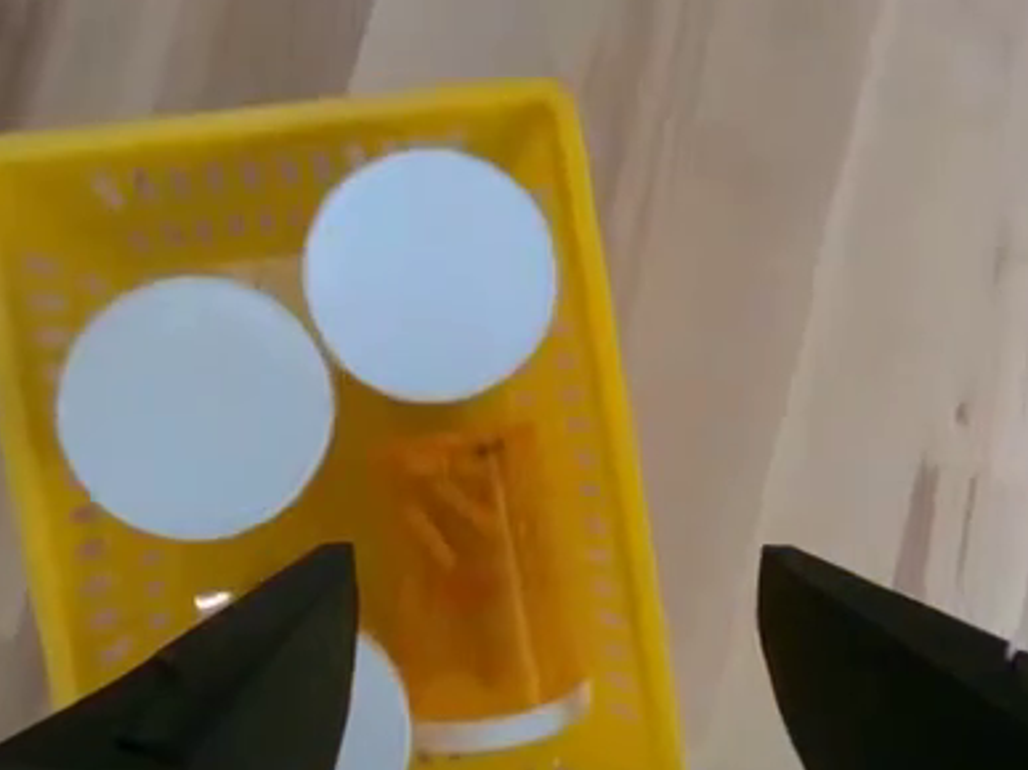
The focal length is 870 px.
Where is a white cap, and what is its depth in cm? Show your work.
Position in the image: (428, 256)
Opposite edges: (304, 274), (556, 274)
Size in pixels = 556 - 304 = 252 px
Real size ~ 4.4 cm
Depth = focal length * real size / size in pixels = 870 * 4.4 / 252 = 15.2 cm
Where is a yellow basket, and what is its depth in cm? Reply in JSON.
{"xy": [110, 205], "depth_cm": 16.3}
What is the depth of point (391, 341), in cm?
15.0
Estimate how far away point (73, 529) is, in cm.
15.6
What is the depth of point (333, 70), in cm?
21.6
